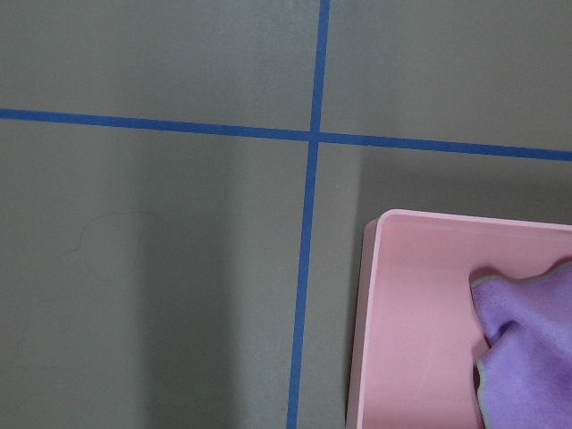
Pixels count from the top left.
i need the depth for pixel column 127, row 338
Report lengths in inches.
Close to 16.5 in.
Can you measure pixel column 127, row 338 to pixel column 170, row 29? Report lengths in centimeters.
Around 31.8 cm.
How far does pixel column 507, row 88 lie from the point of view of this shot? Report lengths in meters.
The camera is 0.419 m from pixel column 507, row 88.
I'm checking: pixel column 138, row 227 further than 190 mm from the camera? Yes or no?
Yes
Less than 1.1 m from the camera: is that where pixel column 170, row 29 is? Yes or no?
Yes
